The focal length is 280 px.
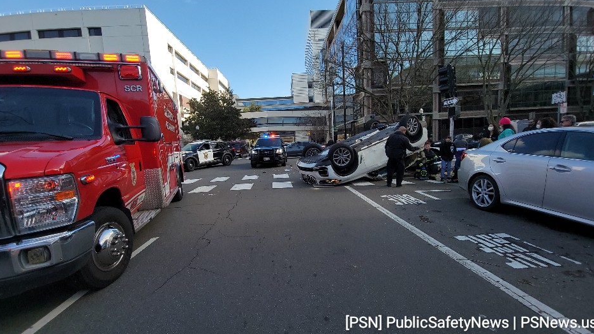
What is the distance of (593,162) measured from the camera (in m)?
3.90

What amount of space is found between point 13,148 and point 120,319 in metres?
1.79

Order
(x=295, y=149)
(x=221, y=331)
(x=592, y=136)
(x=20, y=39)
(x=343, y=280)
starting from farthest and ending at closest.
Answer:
(x=20, y=39) > (x=295, y=149) > (x=592, y=136) > (x=343, y=280) > (x=221, y=331)

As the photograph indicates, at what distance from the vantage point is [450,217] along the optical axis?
5298mm

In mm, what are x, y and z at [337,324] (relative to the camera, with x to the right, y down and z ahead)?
(345, 1330, 2362)

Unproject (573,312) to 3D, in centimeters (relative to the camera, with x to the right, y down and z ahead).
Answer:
(238, 125, 241)

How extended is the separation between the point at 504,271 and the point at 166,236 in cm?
483

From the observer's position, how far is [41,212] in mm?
2296

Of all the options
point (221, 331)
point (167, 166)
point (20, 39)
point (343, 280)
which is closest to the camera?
point (221, 331)

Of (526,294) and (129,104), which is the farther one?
(129,104)

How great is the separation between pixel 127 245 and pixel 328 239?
270 centimetres

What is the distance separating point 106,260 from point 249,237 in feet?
6.59

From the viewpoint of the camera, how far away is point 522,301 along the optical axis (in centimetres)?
257

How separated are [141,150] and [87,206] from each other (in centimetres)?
248

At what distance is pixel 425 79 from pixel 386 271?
22303 mm

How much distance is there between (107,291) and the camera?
9.79 feet

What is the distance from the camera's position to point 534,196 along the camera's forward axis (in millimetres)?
4608

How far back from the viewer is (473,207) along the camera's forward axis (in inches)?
235

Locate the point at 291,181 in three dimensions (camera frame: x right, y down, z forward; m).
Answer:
(-0.19, 0.55, 10.70)

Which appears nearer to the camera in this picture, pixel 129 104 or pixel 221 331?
pixel 221 331

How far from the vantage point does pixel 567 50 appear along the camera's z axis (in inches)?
987

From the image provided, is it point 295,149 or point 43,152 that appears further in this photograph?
point 295,149

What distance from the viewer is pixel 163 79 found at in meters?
37.6
